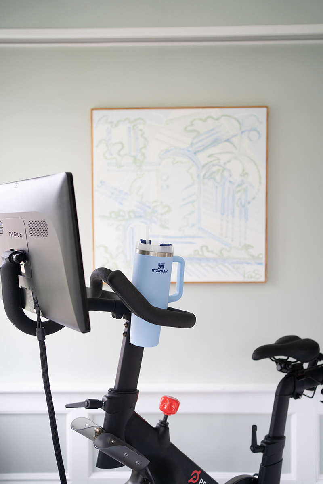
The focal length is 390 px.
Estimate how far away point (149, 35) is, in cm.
191.4
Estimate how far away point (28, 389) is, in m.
1.95
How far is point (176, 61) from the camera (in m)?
1.97
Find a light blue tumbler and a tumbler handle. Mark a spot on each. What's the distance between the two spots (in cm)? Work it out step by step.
Light blue tumbler: pixel (153, 286), depth ≈ 96.5 cm
Tumbler handle: pixel (178, 280), depth ≈ 107.2 cm
Offset in the image plane ≈ 6.6 cm
Depth offset = 107.2 − 96.5 = 10.7 cm
Straight-line distance = √(offset in the image plane² + depth offset²) = √(6.6² + 10.7²) = 12.6 cm
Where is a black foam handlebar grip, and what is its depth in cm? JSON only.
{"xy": [137, 300], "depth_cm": 88.0}
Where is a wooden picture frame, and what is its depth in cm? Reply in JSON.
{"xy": [183, 188], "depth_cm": 197.1}
